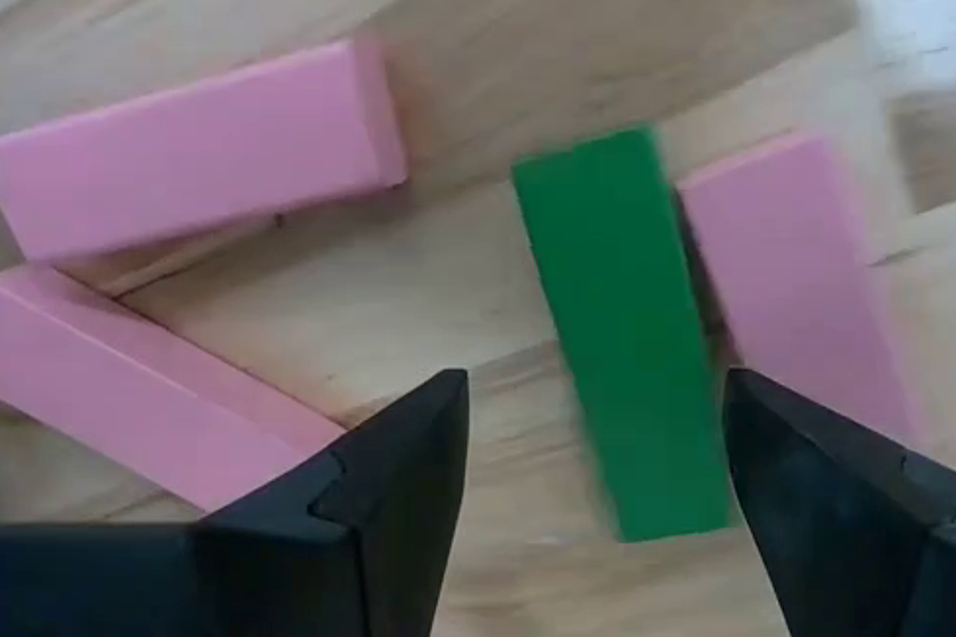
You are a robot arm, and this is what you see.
Tallying items from right to left across the image, does the green block located at x=591, y=188 get tallied before the pink block located at x=79, y=362?
A) no B) yes
B) yes
Is it true that the pink block located at x=79, y=362 is anywhere but the left half of the image?
A) no B) yes
A) no
